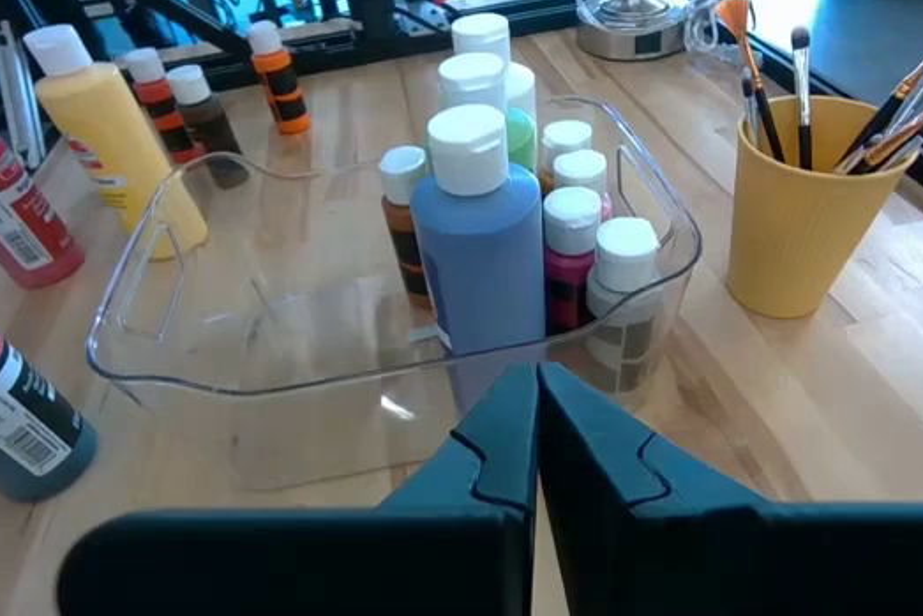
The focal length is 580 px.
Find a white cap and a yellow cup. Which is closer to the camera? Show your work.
White cap: at (468, 127), depth ~ 19.4 cm
Yellow cup: at (805, 210), depth ~ 27.7 cm
Depths: 19.4 < 27.7
Closer to the camera: white cap
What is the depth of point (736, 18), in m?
0.287
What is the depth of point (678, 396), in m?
0.307
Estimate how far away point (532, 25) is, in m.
0.696
